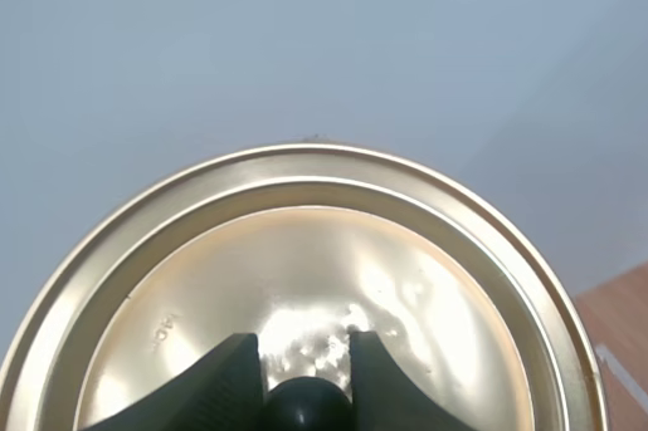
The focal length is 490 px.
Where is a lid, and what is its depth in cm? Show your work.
Location: (300, 244)
Endpoints: (42, 292), (592, 350)
Size in the image = sqrt((592 - 42)^2 + (350 - 292)^2) = 553 px
Real size: about 15.6 cm
Distance from the camera = focal length * real size / size in the image = 490 * 15.6 / 553 = 13.8 cm
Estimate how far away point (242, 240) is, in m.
0.152
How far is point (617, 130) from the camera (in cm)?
34.8
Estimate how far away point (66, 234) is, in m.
0.231
